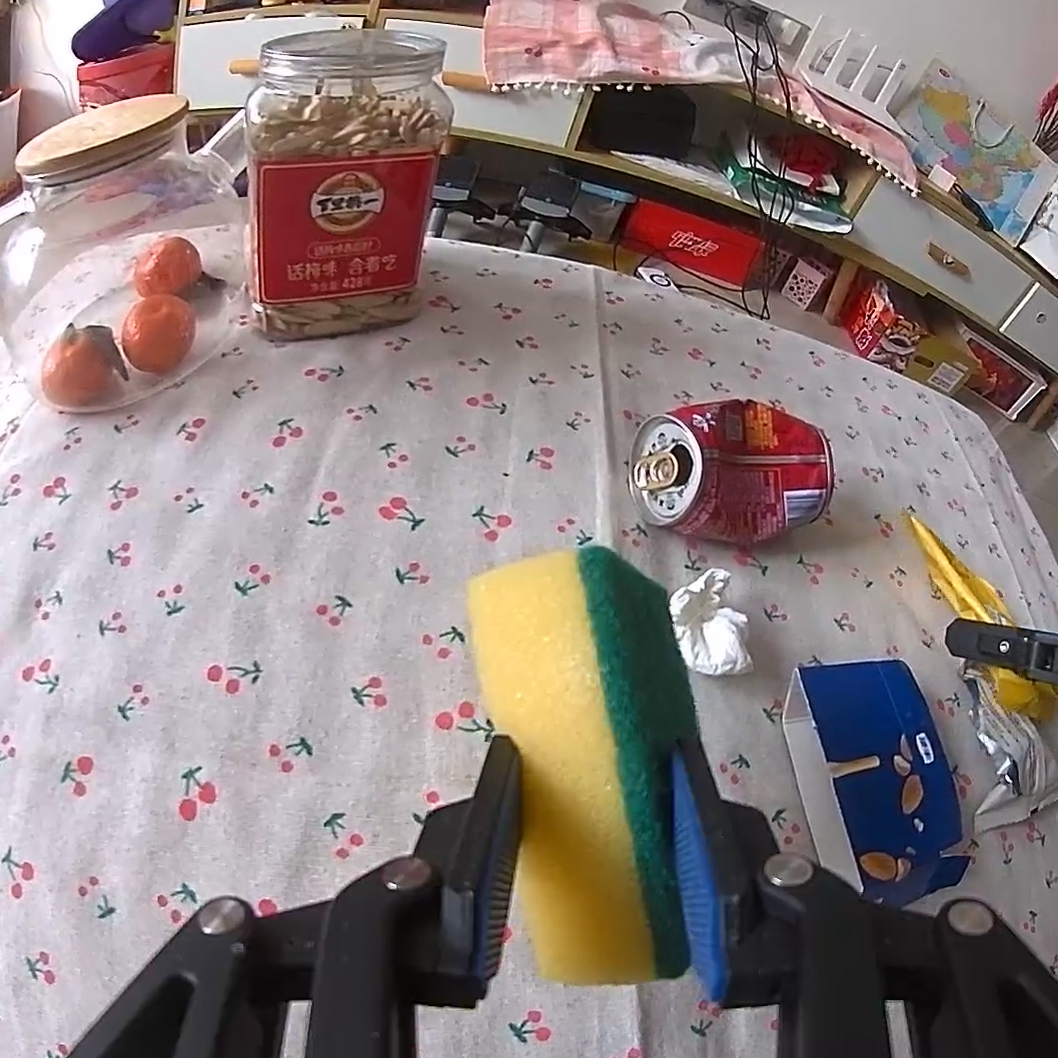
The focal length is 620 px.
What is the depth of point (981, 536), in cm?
35.9
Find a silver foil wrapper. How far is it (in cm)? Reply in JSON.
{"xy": [1016, 765], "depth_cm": 22.7}
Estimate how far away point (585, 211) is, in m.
0.99
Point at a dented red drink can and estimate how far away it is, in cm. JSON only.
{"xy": [736, 471], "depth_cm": 25.3}
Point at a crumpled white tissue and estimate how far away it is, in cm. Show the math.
Pixel: (716, 625)
Endpoints: (695, 579), (727, 676)
Size in the image = sqrt((727 - 695)^2 + (676 - 579)^2) = 102 px
Real size ≈ 3.9 cm
Distance from the camera = focal length * real size / size in the image = 620 * 3.9 / 102 = 23.7 cm
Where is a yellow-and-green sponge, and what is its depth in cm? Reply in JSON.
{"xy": [586, 735], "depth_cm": 10.5}
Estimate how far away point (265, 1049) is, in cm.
5.2
